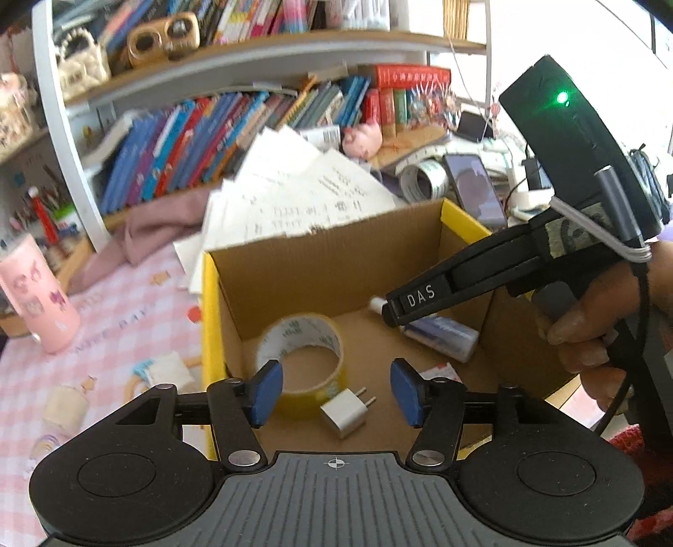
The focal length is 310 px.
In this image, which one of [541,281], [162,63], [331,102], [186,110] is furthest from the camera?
[331,102]

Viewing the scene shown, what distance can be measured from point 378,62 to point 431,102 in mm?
192

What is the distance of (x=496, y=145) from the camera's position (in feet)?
1.809

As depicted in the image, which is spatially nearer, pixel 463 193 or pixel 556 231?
pixel 556 231

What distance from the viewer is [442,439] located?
6.6cm

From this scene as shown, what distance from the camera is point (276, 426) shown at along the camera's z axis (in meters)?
0.250

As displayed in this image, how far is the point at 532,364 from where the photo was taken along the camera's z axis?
0.714ft

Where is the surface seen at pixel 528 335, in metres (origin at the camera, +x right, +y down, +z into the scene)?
(0.154, 0.037, 0.220)

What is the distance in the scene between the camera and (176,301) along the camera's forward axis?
1.276 feet

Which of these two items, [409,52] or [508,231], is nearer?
[508,231]

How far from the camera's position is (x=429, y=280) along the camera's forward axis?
13.2 centimetres

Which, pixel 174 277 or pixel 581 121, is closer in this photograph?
pixel 581 121

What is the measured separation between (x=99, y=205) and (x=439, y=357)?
0.722 m

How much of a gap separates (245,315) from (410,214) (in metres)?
0.191

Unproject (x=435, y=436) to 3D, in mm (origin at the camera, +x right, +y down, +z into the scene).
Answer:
(23, 35, 68)

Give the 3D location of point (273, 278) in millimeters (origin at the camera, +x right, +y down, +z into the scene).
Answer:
(-61, -11, 289)

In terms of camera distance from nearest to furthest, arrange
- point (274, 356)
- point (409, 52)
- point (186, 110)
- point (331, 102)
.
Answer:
1. point (274, 356)
2. point (186, 110)
3. point (331, 102)
4. point (409, 52)

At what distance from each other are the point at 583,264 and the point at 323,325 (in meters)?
0.225

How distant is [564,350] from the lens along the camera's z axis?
0.121 meters

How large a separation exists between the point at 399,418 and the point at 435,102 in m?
0.672

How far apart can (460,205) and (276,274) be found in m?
0.339

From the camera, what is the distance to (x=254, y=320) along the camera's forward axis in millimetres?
312

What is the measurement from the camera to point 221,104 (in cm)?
53.1
